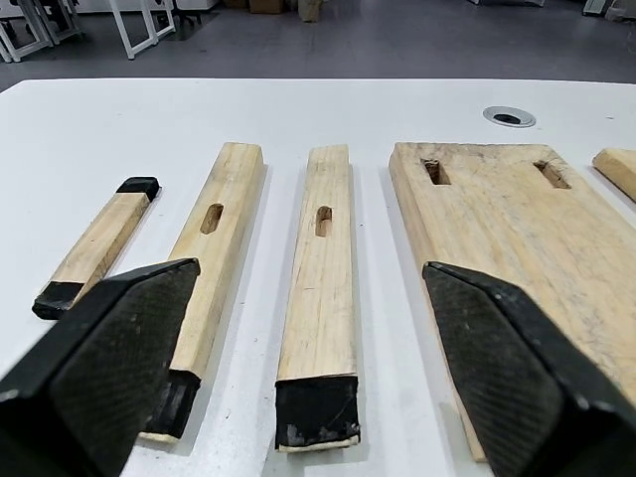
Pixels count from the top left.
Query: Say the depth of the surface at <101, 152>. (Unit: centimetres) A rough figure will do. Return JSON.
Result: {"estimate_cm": 30}
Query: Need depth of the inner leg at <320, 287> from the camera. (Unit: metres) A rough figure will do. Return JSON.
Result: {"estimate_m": 0.16}
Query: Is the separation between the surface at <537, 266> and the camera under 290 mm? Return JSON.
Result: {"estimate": true}
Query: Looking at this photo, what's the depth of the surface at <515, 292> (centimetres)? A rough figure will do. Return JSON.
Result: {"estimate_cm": 7}
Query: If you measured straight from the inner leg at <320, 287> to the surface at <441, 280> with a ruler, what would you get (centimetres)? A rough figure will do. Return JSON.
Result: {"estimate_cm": 8}
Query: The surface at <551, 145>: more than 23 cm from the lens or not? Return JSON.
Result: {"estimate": true}
